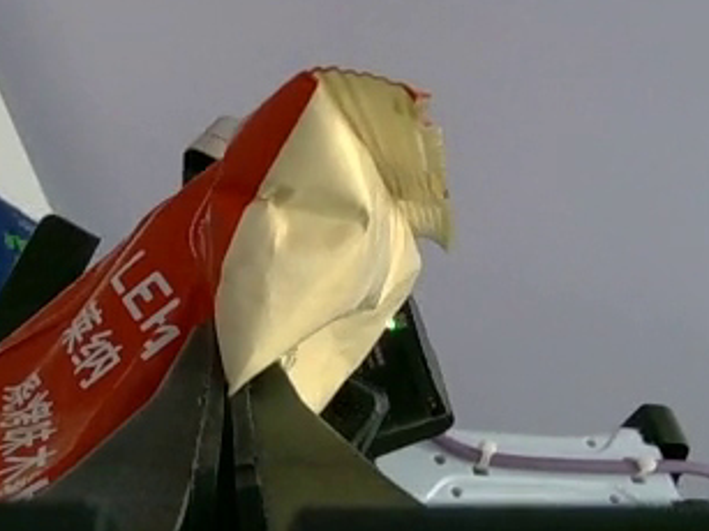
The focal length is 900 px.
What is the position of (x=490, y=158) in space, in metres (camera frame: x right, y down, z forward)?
(0.122, -0.099, 0.839)

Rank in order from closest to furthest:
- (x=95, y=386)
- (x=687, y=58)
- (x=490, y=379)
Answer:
1. (x=95, y=386)
2. (x=687, y=58)
3. (x=490, y=379)

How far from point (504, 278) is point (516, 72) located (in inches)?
7.36

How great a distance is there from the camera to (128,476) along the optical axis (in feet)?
0.274

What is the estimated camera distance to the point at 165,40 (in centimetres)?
86.5

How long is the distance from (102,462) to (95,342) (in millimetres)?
52

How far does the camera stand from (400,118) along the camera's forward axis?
0.133 m

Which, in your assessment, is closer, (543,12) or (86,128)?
(543,12)

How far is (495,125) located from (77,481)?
2.562 ft

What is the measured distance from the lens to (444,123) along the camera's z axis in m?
0.840

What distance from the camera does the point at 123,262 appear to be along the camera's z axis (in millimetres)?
142

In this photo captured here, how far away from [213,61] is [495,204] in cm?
30.0

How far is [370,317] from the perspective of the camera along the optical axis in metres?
0.141

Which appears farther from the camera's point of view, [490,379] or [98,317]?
[490,379]

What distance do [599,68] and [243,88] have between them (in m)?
0.324

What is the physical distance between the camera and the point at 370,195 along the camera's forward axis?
5.08 inches

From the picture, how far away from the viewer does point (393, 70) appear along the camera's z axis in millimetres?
839

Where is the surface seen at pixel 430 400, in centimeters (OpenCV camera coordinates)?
(3.1, 5.6, 38.3)

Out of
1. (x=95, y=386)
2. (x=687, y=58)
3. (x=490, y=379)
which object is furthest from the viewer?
(x=490, y=379)

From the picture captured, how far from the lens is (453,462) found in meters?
0.484

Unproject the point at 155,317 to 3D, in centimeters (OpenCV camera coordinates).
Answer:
(-3.0, 0.8, 13.2)

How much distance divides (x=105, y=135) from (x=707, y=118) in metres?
0.559
